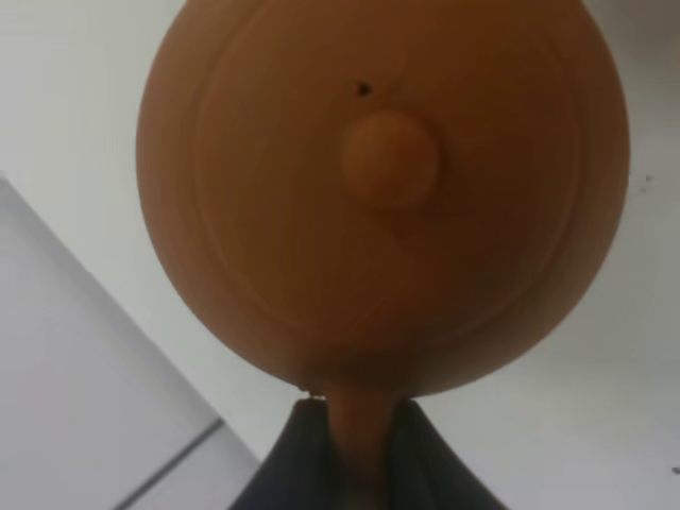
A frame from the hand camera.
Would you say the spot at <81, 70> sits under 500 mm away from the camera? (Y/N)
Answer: Y
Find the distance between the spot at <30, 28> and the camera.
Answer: Estimated at 246 mm.
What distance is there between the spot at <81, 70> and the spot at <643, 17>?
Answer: My estimate is 194 mm.
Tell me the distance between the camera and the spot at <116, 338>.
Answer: Somewhere near 328 mm.
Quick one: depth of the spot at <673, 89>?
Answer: It's 161 mm away.
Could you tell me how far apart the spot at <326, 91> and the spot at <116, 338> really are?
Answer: It comes to 266 mm.
